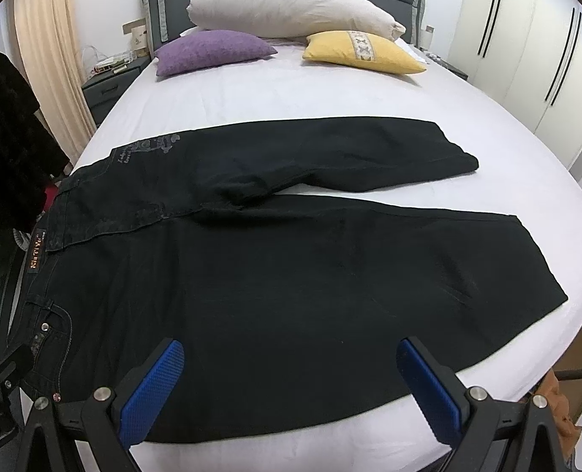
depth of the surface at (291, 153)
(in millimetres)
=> 351 mm.
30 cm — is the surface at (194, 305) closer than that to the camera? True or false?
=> True
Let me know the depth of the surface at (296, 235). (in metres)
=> It's 0.27 m away.
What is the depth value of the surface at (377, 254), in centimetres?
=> Looks like 26 cm.
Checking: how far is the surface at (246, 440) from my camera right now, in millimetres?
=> That's 157 mm.
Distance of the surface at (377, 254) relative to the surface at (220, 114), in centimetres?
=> About 38 cm apart.
